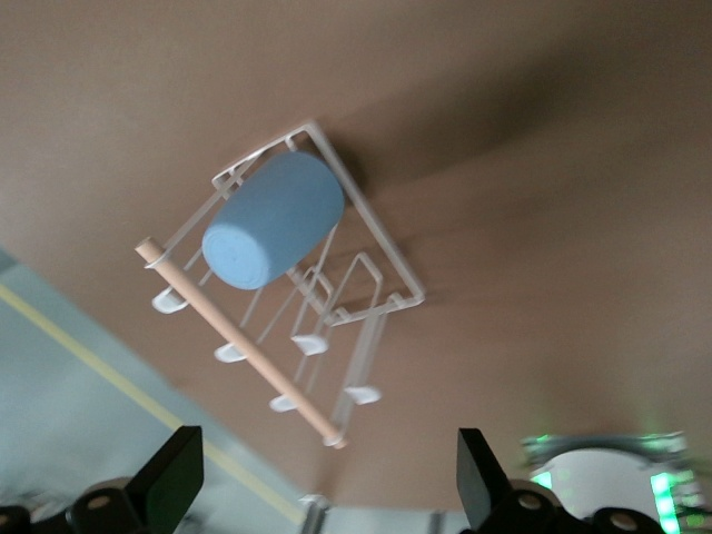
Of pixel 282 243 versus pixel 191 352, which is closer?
pixel 282 243

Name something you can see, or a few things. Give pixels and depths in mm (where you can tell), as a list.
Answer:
- white wire rack [372,239]
- wooden dowel [239,339]: 325 mm
- light-blue cup [272,221]: 298 mm

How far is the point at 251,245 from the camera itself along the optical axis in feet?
0.922

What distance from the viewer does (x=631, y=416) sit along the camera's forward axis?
524mm

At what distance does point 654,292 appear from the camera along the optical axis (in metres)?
0.395

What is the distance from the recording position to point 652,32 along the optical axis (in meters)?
0.267

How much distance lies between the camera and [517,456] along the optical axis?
655mm

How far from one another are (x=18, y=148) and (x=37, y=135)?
0.044 metres

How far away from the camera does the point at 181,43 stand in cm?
35.1

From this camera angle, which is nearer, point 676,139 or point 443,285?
point 676,139

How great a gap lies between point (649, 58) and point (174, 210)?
1.493 ft

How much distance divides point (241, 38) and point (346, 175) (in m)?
0.137

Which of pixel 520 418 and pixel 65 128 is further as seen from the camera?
pixel 520 418

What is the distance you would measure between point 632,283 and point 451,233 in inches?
6.79

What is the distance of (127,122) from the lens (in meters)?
0.419

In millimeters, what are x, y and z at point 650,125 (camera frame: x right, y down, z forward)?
(206, -104, 303)

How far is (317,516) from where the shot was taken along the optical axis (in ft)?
3.343

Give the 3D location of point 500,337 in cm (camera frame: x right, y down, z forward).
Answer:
(16.0, 7.5, 49.0)
